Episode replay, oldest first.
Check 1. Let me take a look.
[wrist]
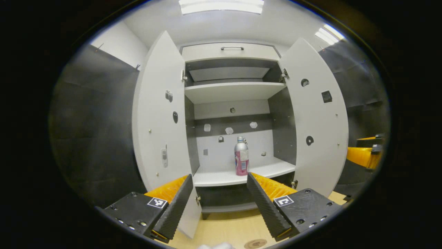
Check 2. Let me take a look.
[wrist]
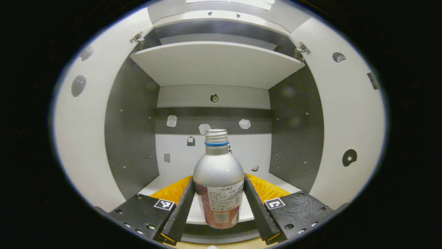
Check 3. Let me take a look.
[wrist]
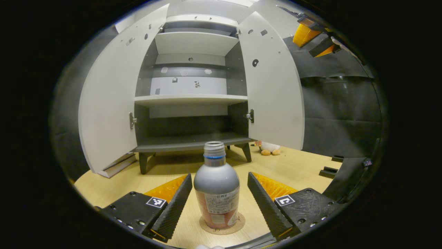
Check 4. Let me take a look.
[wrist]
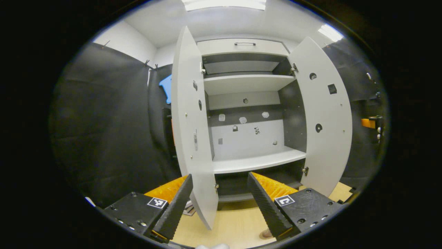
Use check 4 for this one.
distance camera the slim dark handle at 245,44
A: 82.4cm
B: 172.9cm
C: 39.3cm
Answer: C: 39.3cm
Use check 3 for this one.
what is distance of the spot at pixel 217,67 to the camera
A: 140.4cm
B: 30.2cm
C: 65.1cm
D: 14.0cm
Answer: C: 65.1cm
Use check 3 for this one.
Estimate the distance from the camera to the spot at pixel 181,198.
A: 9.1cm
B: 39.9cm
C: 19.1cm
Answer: A: 9.1cm
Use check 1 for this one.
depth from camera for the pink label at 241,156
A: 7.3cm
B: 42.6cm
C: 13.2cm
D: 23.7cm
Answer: B: 42.6cm
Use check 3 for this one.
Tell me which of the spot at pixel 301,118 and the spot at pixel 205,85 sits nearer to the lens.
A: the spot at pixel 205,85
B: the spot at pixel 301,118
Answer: B: the spot at pixel 301,118
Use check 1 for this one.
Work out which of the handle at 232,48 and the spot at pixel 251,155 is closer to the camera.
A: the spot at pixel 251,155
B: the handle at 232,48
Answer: B: the handle at 232,48
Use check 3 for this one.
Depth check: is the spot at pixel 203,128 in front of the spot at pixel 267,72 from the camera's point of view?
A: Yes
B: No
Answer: B: No
